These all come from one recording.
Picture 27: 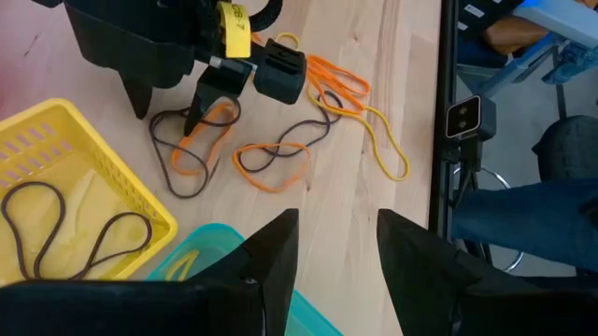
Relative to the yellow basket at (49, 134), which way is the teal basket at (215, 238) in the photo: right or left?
Right.
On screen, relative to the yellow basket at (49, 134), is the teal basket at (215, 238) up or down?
Down.
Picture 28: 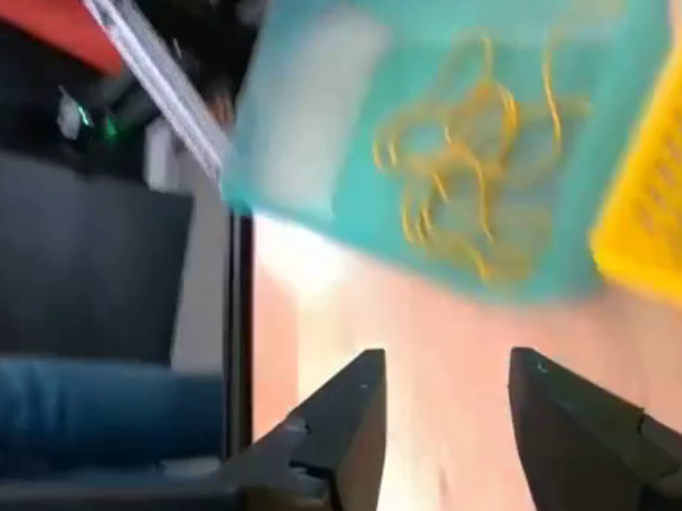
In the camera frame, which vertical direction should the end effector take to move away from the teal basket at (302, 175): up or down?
Down.
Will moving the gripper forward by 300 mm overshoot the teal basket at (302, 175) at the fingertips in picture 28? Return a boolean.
True
